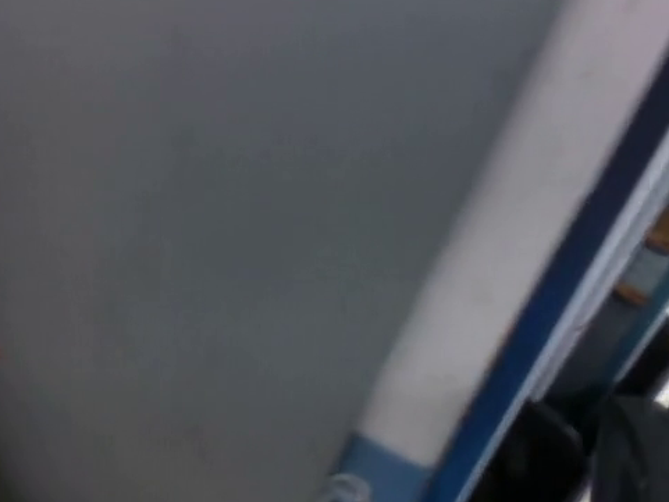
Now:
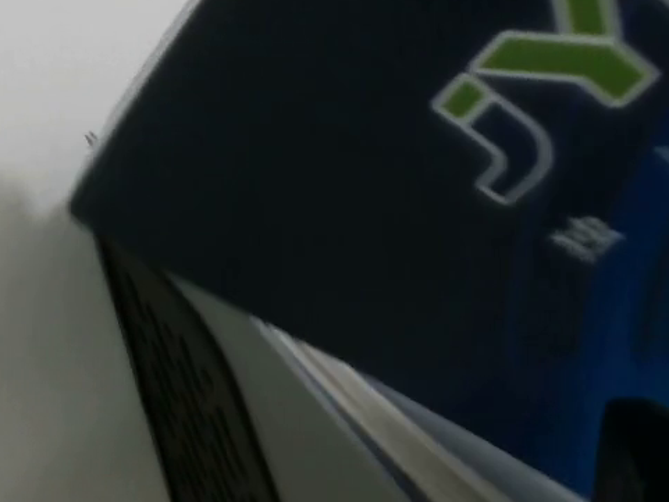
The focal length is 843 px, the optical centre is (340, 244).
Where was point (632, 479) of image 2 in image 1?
on the gripper
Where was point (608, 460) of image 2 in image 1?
on the gripper
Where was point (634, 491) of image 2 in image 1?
on the gripper
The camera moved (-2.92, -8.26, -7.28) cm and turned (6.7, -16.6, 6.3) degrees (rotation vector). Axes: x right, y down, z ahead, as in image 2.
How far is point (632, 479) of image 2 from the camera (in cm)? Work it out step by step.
In image 1: it moves with the camera, so can't triangulate
Depth ~ 9.8 cm
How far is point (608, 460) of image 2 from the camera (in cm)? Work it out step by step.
In image 1: it moves with the camera, so can't triangulate
Depth ~ 11.1 cm
